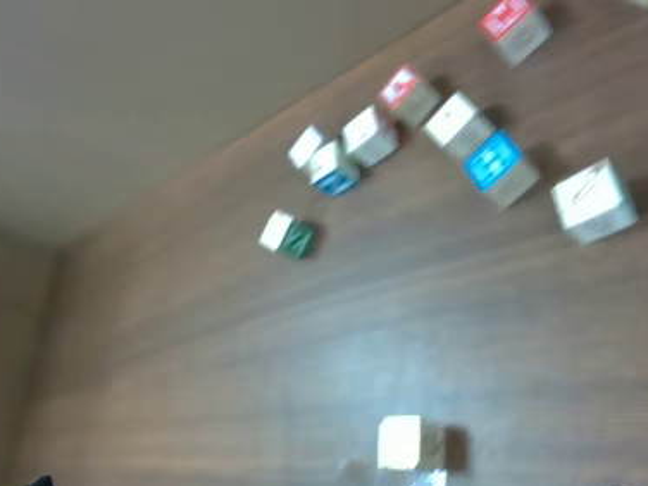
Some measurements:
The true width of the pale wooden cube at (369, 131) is 0.044 meters.
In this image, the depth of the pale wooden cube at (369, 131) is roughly 0.460 meters.
